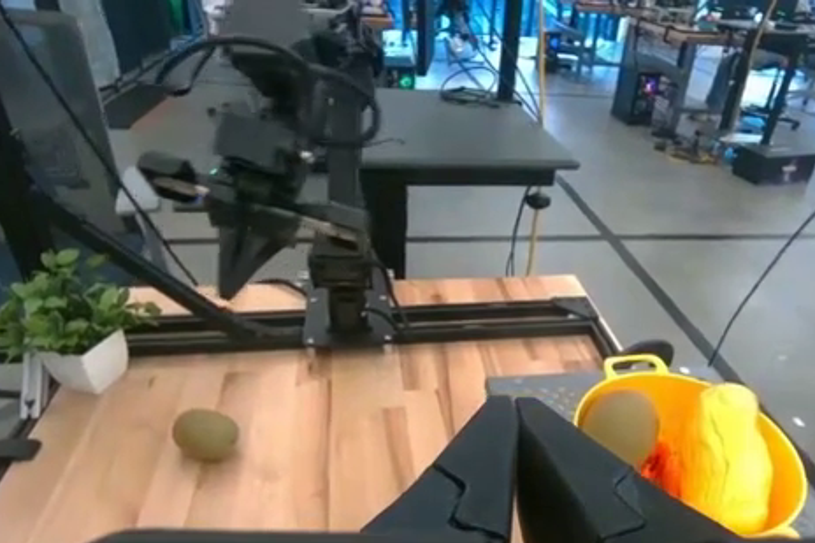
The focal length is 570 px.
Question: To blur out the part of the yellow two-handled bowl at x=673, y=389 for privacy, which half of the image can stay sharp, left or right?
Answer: left

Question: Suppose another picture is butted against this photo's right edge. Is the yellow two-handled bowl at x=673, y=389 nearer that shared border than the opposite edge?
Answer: yes

